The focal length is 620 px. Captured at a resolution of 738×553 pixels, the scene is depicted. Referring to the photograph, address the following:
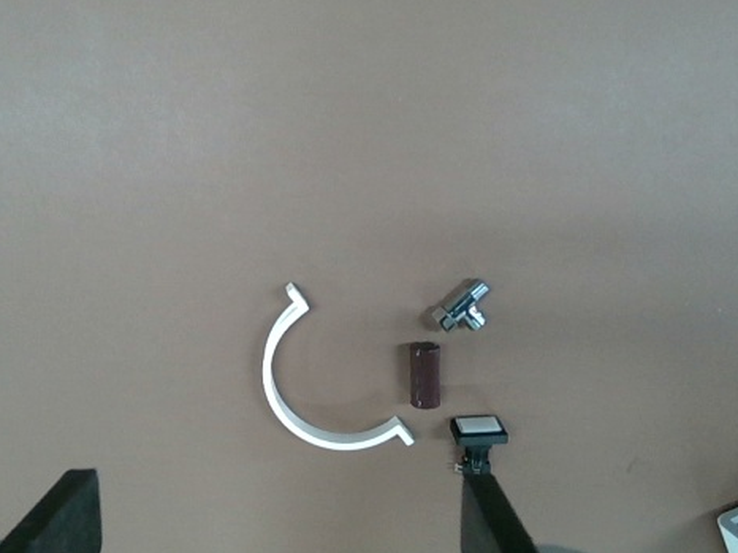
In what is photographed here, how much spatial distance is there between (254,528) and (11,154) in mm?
443

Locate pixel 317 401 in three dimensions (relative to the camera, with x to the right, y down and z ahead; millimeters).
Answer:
(-53, 126, 619)

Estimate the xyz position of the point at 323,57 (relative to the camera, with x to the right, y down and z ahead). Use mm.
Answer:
(-42, -200, 559)

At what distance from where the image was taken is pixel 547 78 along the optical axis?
0.59 m

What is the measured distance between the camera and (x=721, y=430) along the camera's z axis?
677 mm

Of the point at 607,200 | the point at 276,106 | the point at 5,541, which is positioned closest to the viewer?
the point at 5,541

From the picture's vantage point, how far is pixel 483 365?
63.2cm

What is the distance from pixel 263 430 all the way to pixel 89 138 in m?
0.33

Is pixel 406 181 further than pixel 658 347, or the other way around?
pixel 658 347

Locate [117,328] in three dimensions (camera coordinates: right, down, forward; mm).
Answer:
(-245, 51, 582)

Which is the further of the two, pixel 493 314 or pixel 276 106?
pixel 493 314

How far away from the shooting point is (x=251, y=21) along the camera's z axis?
1.791 feet

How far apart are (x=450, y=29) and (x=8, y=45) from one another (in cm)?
40.1

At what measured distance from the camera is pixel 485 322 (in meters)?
0.62

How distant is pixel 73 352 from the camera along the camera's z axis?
58.1cm

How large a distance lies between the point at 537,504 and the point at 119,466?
17.33 inches

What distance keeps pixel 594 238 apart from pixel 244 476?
425 mm

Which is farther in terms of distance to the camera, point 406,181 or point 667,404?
point 667,404

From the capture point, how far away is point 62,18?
525mm

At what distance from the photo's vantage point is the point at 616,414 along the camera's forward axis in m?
0.66

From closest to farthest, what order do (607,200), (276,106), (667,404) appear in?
(276,106), (607,200), (667,404)

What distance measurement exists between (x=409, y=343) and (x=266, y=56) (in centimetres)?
30.6

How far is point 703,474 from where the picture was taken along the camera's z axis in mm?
684
